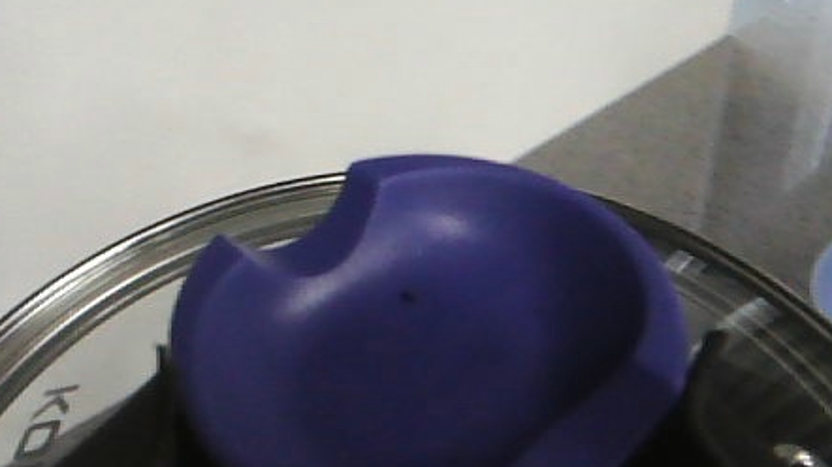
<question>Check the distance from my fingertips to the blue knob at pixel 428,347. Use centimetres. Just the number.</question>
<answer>1.0</answer>
